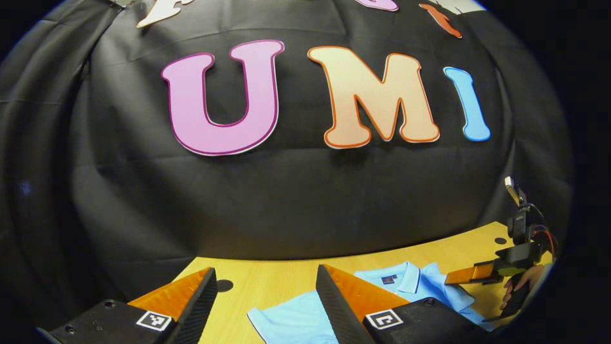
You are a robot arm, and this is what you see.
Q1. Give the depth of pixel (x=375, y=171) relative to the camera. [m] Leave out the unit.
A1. 0.460

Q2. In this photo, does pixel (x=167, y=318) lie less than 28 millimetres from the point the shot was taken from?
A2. no

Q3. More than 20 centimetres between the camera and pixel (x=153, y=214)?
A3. yes

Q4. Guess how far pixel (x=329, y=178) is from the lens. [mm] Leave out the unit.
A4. 451

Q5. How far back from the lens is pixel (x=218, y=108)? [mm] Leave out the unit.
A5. 405

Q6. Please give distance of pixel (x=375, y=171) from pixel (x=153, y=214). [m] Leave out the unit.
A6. 0.560

